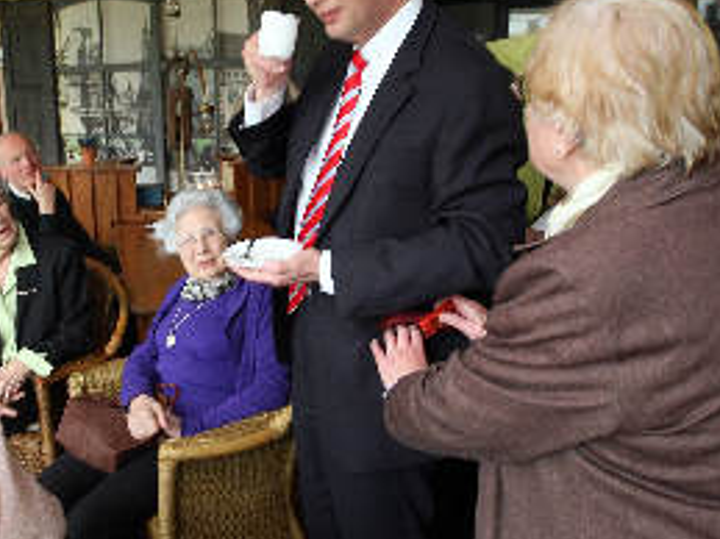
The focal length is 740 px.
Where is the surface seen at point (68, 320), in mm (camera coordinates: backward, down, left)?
(-2483, 184, 1038)

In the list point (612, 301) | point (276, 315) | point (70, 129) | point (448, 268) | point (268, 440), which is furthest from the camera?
point (70, 129)

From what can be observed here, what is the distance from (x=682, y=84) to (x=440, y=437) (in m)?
0.54

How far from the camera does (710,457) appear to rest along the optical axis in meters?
0.95

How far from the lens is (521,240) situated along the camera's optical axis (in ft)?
5.16

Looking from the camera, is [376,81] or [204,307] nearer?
[376,81]

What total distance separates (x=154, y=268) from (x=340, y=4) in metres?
3.12

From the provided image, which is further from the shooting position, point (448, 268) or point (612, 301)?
point (448, 268)

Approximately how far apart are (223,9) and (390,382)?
6084mm

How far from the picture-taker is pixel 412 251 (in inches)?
53.6

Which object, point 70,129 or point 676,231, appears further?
point 70,129

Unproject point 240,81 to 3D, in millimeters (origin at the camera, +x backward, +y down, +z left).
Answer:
(-6800, -1759, 1144)

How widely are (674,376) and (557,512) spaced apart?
0.26 meters

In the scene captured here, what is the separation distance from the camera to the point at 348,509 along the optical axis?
1.62 m

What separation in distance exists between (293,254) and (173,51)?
607 cm

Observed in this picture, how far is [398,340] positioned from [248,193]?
3.83m

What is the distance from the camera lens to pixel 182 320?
217 cm

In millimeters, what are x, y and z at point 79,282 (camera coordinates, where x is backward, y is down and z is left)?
(-2521, 46, 1012)

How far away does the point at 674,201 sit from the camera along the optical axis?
3.13ft

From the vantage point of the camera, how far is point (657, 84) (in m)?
0.96

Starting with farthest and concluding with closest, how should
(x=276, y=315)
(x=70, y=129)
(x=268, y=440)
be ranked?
1. (x=70, y=129)
2. (x=276, y=315)
3. (x=268, y=440)

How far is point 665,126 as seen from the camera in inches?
37.9

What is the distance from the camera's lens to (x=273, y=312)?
6.76 ft
